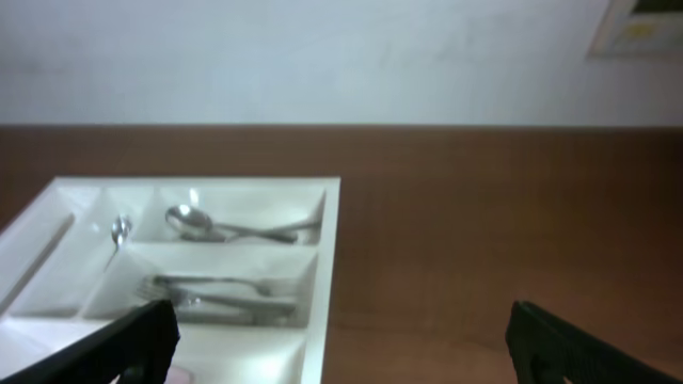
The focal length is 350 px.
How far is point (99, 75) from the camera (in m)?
0.655
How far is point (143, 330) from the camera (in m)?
0.080
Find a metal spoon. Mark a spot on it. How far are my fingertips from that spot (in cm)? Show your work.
Where the fingertips would meet: pixel (337, 317), depth: about 9.5 cm
Metal spoon: pixel (190, 222), depth: about 48.1 cm
Forward = object depth - fingertip depth = 48.1 - 9.5 = 38.6 cm
Right of the fingertips: about -20.6 cm
Down from the fingertips: about 0.9 cm
Total distance = sqrt(forward^2 + right^2 + down^2) = sqrt(38.6^2 + (-20.6)^2 + 0.9^2) = 43.8 cm
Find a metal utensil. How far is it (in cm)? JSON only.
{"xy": [151, 291], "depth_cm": 41.9}
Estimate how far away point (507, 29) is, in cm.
53.6
